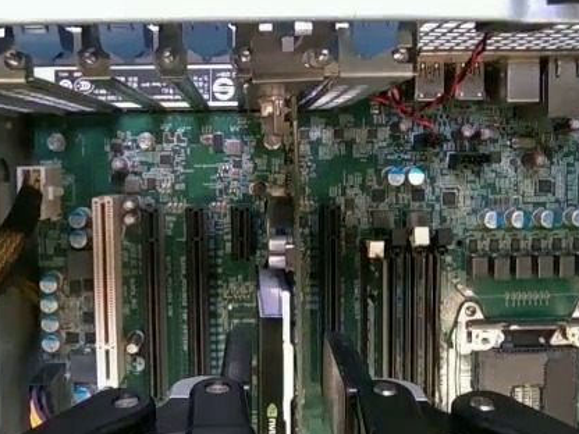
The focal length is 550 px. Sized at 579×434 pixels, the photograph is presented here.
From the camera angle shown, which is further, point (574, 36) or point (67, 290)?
point (67, 290)

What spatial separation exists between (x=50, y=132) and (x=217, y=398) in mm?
186

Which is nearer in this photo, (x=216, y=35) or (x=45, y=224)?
(x=216, y=35)

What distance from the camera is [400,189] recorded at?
0.260 metres

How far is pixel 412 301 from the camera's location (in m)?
0.263

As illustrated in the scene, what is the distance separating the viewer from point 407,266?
26.0 centimetres

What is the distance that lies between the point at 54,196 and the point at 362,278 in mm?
146

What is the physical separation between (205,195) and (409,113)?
10.1 centimetres

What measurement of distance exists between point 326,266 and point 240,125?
76mm

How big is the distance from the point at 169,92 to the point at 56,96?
3.8 cm

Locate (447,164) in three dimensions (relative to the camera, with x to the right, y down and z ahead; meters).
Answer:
(0.073, -0.025, 0.261)

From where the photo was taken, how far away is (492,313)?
27.1cm

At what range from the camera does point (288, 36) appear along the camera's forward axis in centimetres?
14.1

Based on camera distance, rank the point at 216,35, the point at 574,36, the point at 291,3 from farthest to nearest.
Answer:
1. the point at 574,36
2. the point at 216,35
3. the point at 291,3

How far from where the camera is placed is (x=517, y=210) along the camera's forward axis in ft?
0.851

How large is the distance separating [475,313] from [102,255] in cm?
17.5

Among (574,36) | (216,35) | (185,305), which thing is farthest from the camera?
(185,305)

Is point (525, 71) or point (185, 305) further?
point (185, 305)

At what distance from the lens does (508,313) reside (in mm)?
271

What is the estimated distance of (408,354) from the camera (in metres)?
0.267

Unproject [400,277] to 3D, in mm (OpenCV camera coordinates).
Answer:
(51, 28, 263)

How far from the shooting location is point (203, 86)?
0.572ft

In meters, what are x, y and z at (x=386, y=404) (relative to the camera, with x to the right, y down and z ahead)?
(0.017, 0.034, 0.103)
